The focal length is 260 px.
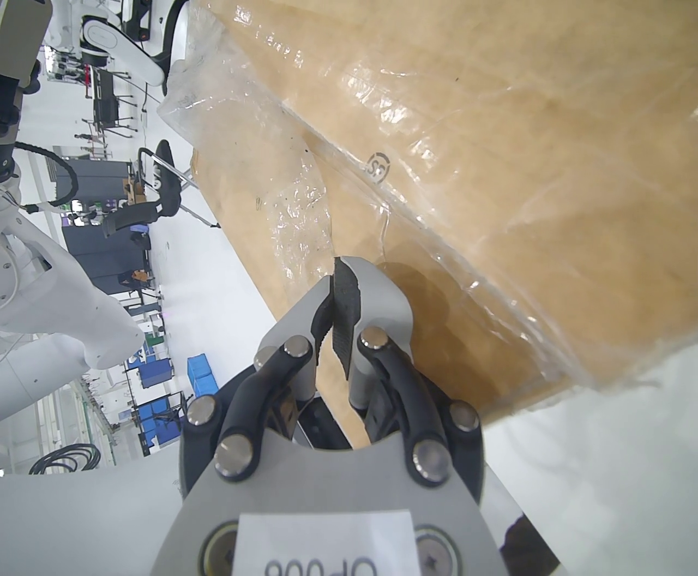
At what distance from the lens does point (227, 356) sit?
2752 mm

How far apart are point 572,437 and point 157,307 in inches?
235.41

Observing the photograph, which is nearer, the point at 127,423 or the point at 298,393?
the point at 298,393

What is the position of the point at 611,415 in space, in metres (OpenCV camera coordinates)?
(0.196, 0.097, 0.172)

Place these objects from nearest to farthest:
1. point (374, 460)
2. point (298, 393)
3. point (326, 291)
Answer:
point (374, 460) → point (298, 393) → point (326, 291)

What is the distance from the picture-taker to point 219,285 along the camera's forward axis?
2601 mm

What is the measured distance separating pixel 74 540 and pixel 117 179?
221.57 inches

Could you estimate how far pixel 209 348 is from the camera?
3153 millimetres

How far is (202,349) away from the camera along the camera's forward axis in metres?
3.384

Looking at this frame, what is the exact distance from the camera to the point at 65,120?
410.6 cm

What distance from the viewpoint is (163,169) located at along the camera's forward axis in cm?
148.4

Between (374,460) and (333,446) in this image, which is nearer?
(374,460)

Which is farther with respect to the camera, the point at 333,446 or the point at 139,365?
the point at 139,365

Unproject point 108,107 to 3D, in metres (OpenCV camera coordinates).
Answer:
(-3.750, -2.828, 3.936)

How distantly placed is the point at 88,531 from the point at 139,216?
1.593m

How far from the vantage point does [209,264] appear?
271.4 cm

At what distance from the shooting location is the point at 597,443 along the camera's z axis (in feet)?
0.593

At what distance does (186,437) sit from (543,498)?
1.023 feet

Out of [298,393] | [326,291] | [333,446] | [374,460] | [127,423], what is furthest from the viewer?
[127,423]

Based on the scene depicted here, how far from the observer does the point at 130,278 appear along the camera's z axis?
489.1 centimetres

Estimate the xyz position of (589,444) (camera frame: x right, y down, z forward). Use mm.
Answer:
(192, 125, 185)

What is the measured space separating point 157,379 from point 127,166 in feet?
12.321

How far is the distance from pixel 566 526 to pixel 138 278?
20.675ft
